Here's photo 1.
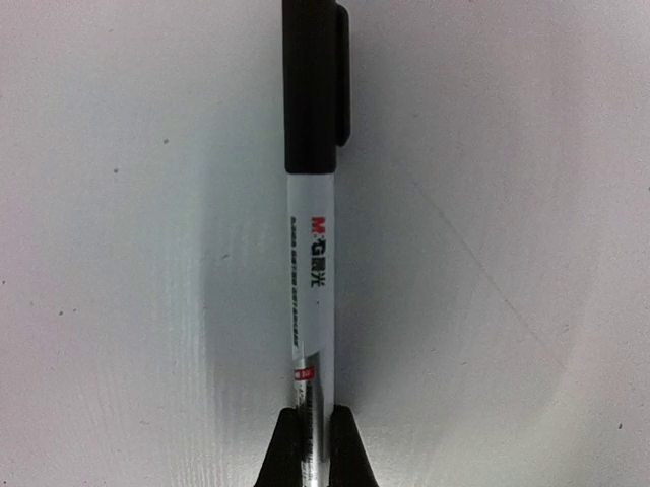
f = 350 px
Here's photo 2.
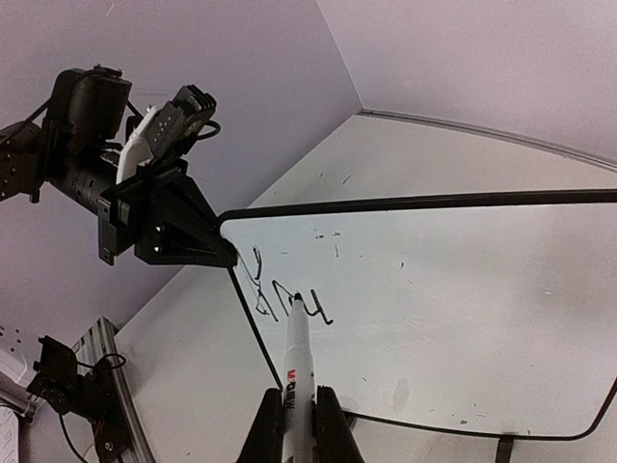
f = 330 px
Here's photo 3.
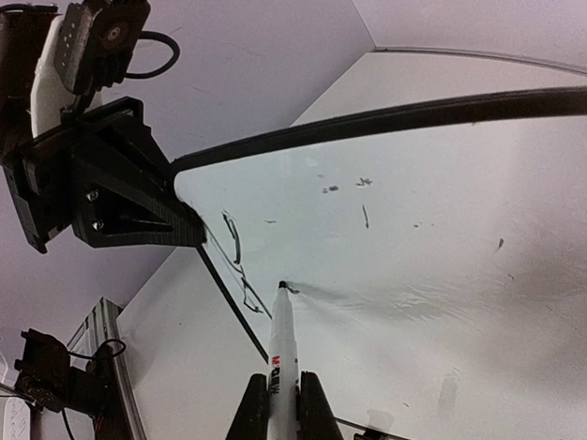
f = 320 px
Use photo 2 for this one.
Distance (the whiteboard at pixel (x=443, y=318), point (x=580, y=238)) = 0.098 m.
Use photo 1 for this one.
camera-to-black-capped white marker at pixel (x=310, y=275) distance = 0.079 m.
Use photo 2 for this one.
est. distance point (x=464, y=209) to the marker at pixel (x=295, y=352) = 0.111 m.
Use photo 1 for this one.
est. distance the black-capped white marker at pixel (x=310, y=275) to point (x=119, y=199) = 0.061 m.
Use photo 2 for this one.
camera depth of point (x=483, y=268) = 0.167 m.
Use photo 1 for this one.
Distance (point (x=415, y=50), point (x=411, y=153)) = 0.026 m.
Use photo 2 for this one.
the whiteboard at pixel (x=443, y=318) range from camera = 0.194 m.
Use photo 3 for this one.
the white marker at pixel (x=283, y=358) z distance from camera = 0.104 m.
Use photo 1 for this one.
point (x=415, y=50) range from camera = 0.073 m.
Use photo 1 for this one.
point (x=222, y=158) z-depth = 0.084 m.
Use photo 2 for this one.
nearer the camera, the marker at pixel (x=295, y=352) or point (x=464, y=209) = The marker at pixel (x=295, y=352).
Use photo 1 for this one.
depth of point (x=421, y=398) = 0.092 m.
